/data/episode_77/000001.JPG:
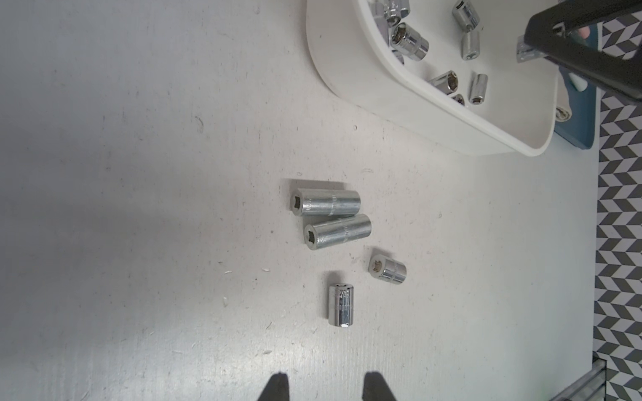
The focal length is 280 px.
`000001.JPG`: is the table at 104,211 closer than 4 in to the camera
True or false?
False.
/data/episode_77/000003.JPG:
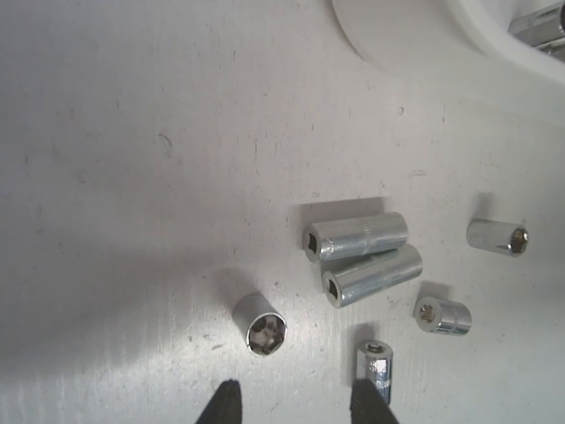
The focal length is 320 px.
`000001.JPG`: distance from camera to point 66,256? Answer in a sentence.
Measured from the camera, point 66,256 is 4.7 in away.
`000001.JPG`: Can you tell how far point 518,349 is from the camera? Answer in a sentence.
In camera coordinates, point 518,349 has a depth of 14.6 in.
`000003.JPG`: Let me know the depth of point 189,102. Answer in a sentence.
From the lens, point 189,102 is about 4.7 in away.
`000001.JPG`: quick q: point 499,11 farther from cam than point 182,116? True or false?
True.
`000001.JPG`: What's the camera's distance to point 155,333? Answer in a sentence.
The camera sees point 155,333 at a depth of 5.5 in.
